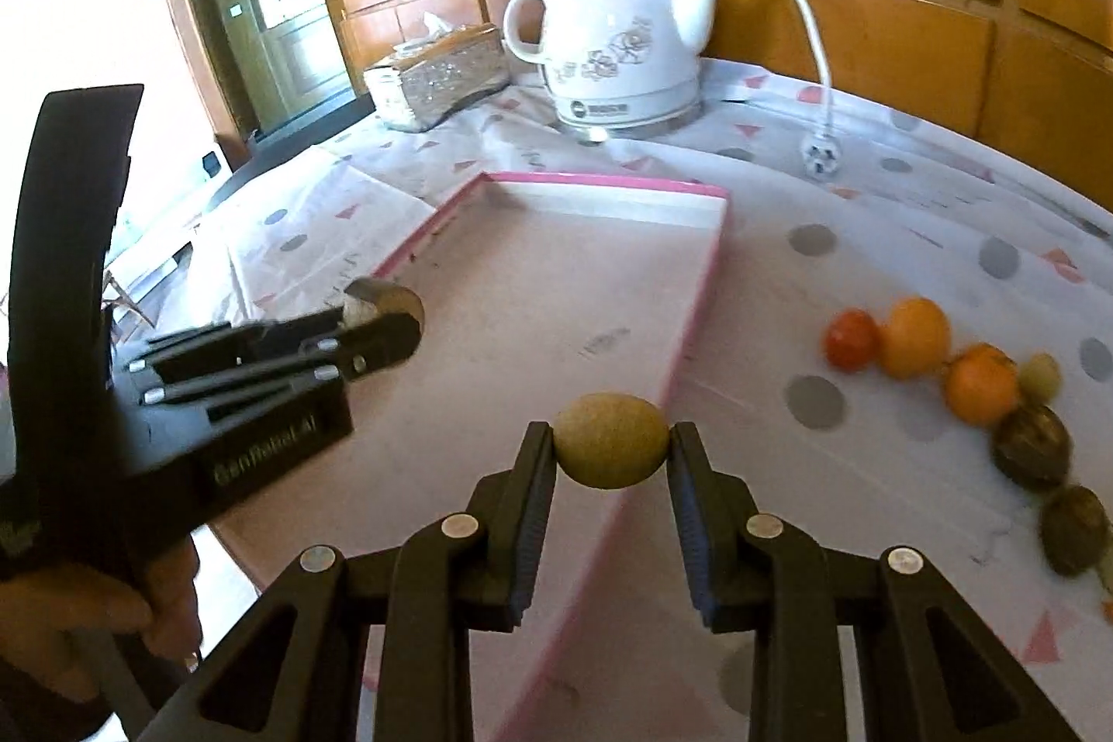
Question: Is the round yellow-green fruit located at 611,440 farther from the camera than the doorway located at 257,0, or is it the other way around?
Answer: The doorway.

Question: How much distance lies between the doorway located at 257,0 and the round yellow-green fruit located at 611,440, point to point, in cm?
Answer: It comes to 443.3 cm.

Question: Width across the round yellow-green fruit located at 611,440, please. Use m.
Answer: My estimate is 0.028 m.

